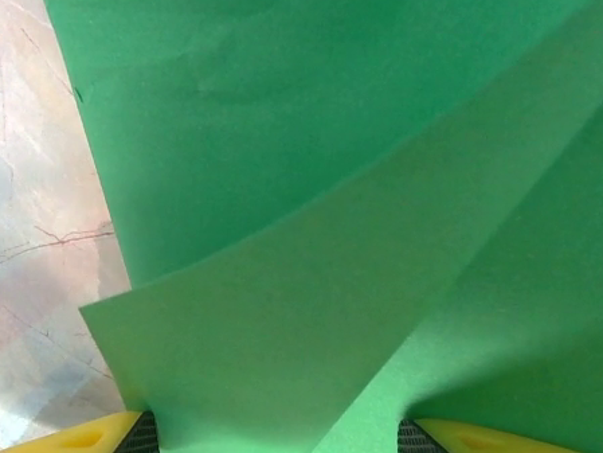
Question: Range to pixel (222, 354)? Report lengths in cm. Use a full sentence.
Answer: Pixel (222, 354) has a depth from the camera of 8.8 cm.

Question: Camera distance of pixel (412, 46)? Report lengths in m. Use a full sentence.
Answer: Along the camera's viewing axis, pixel (412, 46) is 0.060 m out.

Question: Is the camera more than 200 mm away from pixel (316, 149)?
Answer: No.

